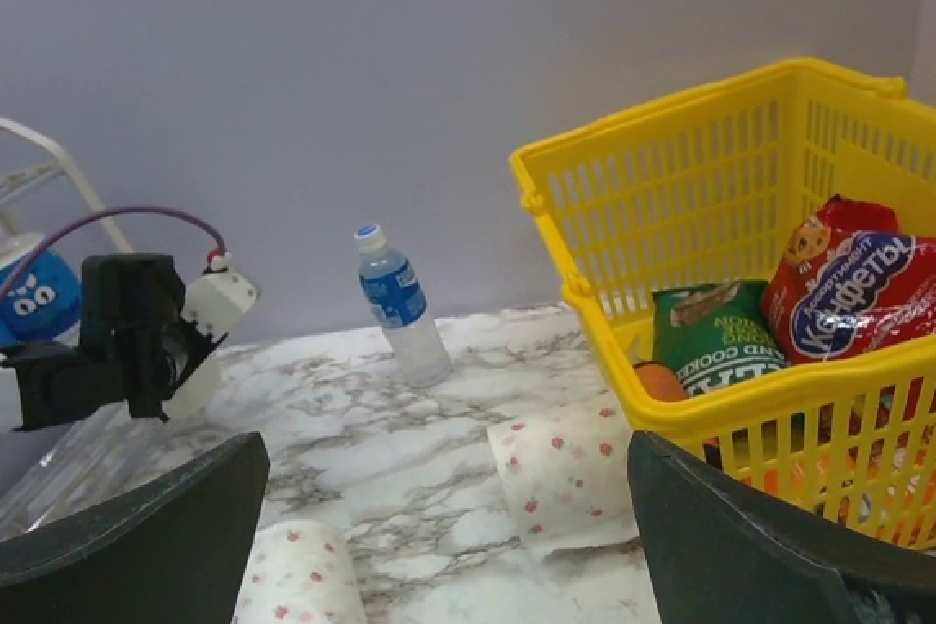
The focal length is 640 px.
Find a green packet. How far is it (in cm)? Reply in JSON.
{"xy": [716, 343], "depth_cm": 58.9}
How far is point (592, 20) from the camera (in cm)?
66.3
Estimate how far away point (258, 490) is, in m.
0.147
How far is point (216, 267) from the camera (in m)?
0.639
